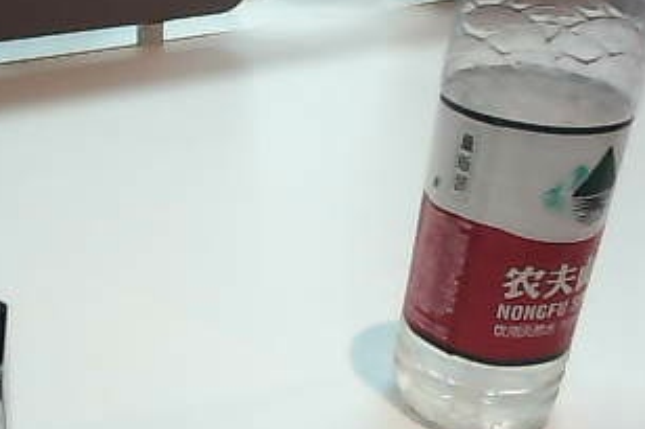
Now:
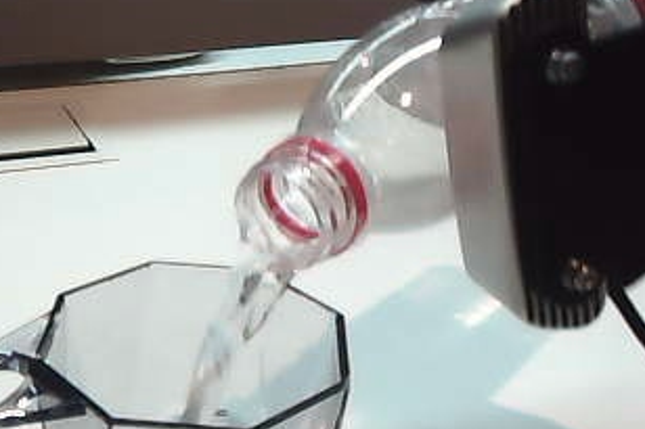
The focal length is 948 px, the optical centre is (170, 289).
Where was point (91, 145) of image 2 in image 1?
out of view
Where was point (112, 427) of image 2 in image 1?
out of view
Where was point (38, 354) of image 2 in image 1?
out of view
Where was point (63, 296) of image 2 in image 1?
out of view
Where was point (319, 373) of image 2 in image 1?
out of view
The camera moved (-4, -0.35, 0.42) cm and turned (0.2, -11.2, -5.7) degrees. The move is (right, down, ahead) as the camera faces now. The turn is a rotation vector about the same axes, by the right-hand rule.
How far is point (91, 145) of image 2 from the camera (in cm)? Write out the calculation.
Match in image 1: out of view, so can't triangulate
Depth by eye ≈ 63.7 cm
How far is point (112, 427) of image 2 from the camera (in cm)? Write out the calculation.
Match in image 1: out of view, so can't triangulate
Depth by eye ≈ 21.2 cm
